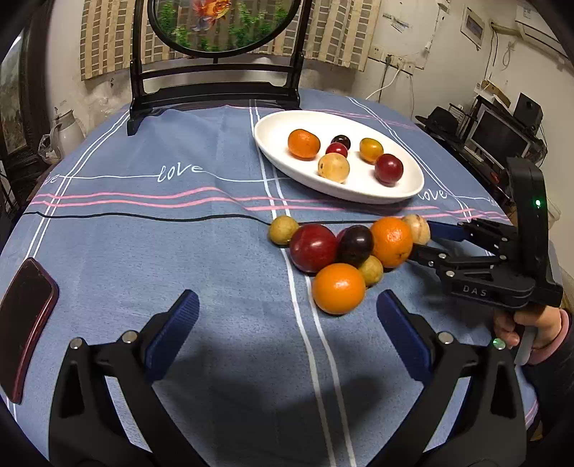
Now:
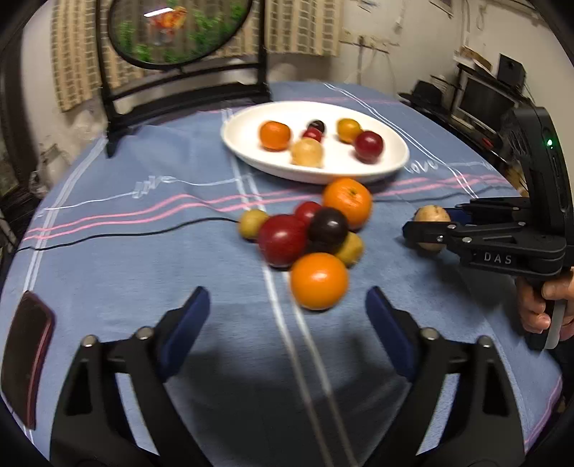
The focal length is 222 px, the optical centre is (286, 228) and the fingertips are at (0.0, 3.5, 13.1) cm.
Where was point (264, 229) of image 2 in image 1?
[299, 236]
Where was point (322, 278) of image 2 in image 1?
[344, 286]
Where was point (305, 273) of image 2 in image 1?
[329, 280]
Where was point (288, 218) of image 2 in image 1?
[324, 230]
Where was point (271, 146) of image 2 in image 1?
[299, 154]
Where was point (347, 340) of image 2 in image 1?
[357, 344]
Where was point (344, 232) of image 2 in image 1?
[369, 250]
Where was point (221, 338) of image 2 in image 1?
[244, 332]
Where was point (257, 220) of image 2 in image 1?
[288, 225]
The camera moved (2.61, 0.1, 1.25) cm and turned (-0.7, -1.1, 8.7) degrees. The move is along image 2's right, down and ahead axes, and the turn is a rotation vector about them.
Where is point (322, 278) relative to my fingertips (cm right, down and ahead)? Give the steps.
Match in image 1: (344, 286)
Lens distortion: too large to triangulate
Estimated depth ≈ 12.8 cm
Right of the camera = (x − centre x) × depth / focal length = (322 − 286) × 12.8 / 222 = 2.1 cm
Down from the camera = (y − centre y) × depth / focal length = (278 − 228) × 12.8 / 222 = 2.9 cm
Offset = (right, down, depth) − fingertips = (2.1, 2.9, 12.8) − (0.0, 3.5, 13.1) = (2.1, -0.6, -0.3) cm
Between the fingers? maybe
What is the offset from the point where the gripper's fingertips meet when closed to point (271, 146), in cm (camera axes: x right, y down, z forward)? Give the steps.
Match in image 1: (299, 154)
Lens distortion: small
Without the rotation = (299, 154) rotated by (0.7, 1.1, -8.7) degrees = (292, 149)
Disparity in x = 292 − 271 = 21 px
Pixels from centre = 292 − 286 = 6 px
Depth = (focal length × move right − pixels from centre × move ahead) / disparity = (222 × 2.61 − 6 × 1.25) / 21 = (579.42 − 7.5) / 21 = 571.92 / 21 = 27.2 cm
Right of the camera ≈ -2.0 cm
Down from the camera ≈ -10.6 cm
Offset = (right, down, depth) − fingertips = (-2.0, -10.6, 27.2) − (0.0, 3.5, 13.1) = (-2.0, -14.1, 14.1) cm
Between the fingers? no
